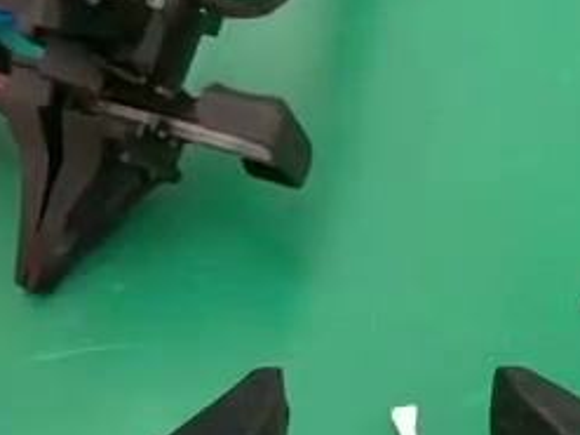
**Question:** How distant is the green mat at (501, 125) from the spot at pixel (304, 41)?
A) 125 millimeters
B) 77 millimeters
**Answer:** A

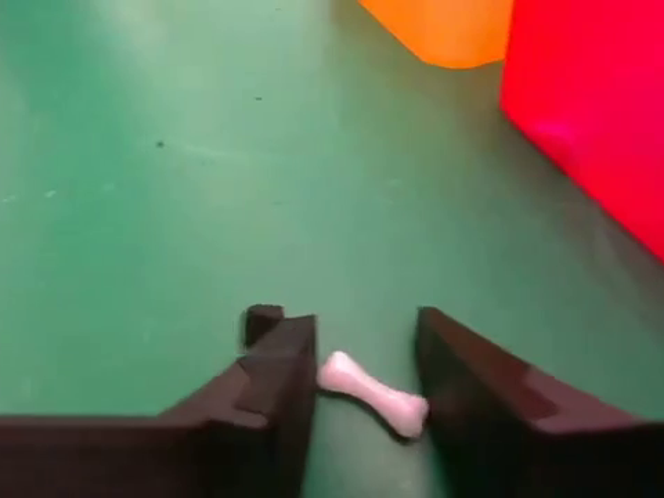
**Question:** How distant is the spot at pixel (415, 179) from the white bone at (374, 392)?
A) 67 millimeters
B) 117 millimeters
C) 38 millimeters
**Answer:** A

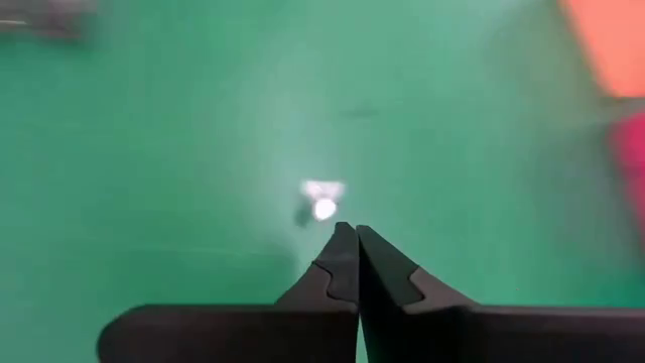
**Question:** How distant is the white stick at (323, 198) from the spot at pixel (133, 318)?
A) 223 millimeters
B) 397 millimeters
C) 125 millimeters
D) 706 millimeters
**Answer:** C

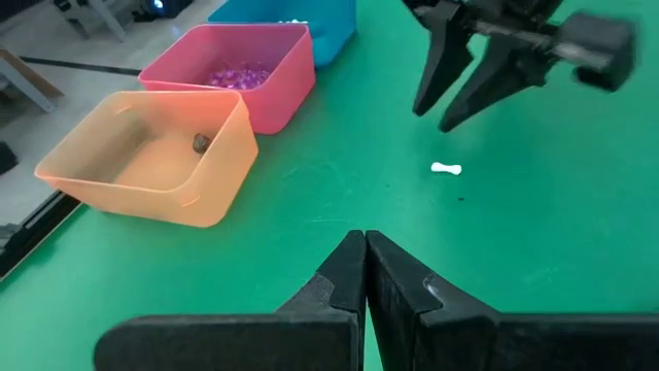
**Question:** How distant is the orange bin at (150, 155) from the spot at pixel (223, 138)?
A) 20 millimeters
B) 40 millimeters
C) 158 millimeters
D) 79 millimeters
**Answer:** C

